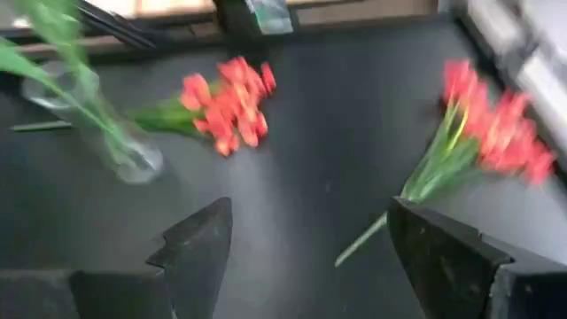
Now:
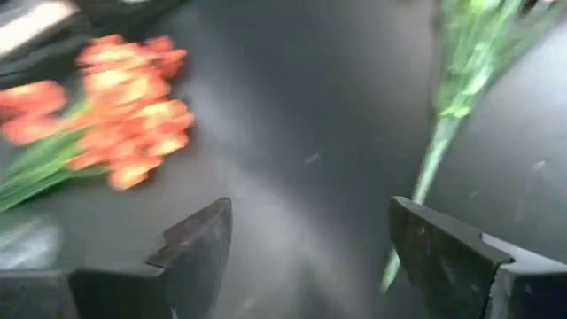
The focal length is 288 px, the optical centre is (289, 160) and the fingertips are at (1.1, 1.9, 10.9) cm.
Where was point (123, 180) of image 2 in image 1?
[217, 148]
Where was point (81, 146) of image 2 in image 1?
[204, 114]
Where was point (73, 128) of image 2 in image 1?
[205, 103]
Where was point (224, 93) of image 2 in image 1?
[290, 122]
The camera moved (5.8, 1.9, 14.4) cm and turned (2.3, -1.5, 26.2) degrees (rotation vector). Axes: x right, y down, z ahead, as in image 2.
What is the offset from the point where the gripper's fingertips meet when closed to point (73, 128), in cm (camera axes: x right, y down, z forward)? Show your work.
Same point in image 1: (205, 103)
Lens distortion: small
Corrected for the turn = (205, 103) rotated by (-2.3, 1.5, -26.2) degrees = (200, 156)
Shift in x = 200 - 73 = 127 px
Pixels from centre = 200 - 289 = -89 px
Depth = (focal length × move right - pixels from centre × move ahead) / shift = (288 × 5.8 - (-89) × 14.4) / 127 = (1670.4 - (-1281.6)) / 127 = 2952 / 127 = 23.2 cm
Right of the camera ≈ -17.6 cm
Down from the camera ≈ -2.6 cm
From the fingertips = (right, down, depth) - fingertips = (-17.6, -2.6, 23.2) - (1.1, 1.9, 10.9) = (-18.7, -4.5, 12.3) cm
Is that point where the fingertips would close? no
